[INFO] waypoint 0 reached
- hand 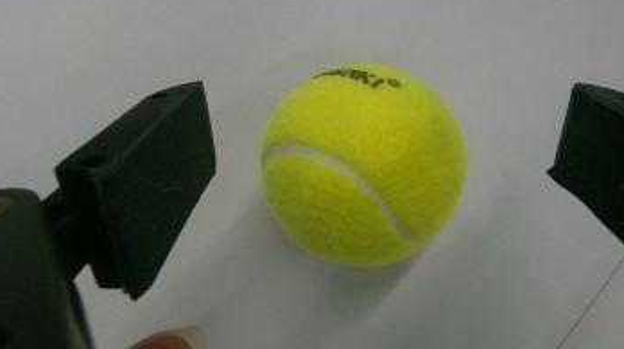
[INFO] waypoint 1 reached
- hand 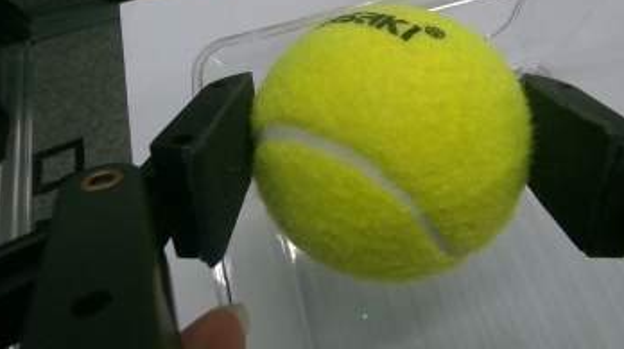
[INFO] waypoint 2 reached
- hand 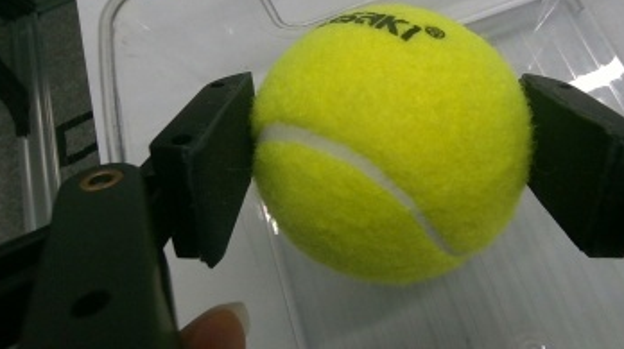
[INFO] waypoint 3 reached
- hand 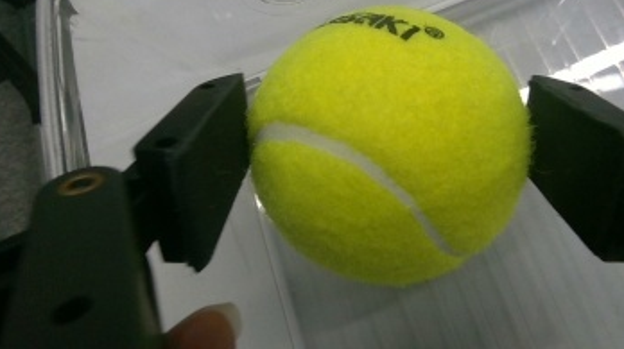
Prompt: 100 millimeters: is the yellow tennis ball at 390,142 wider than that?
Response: no

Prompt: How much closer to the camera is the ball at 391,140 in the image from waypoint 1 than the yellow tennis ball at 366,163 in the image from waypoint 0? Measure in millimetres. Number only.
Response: 24

